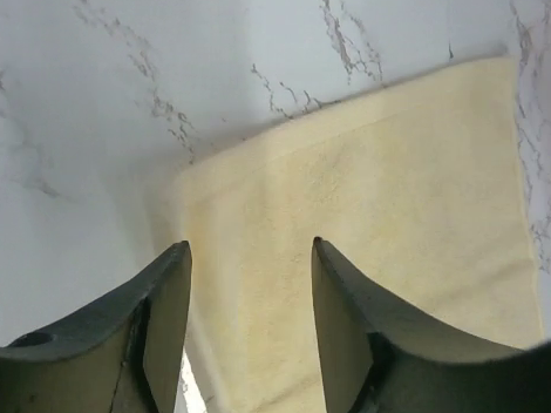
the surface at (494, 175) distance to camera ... 30.2cm
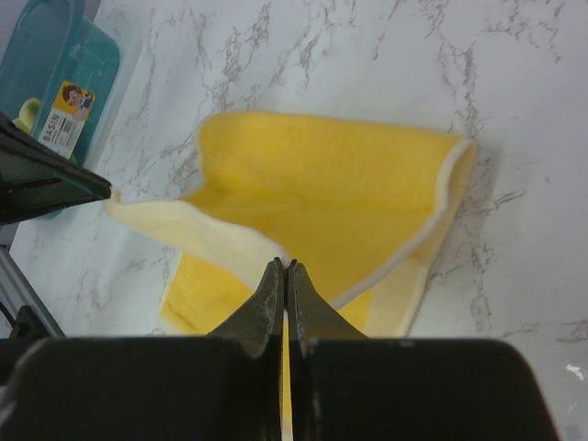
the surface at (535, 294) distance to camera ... 20.7cm
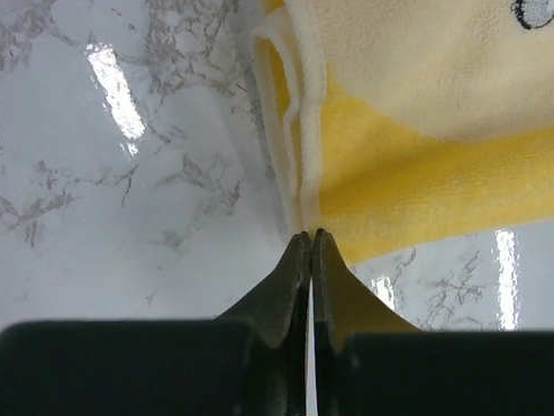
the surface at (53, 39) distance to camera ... 14.1cm
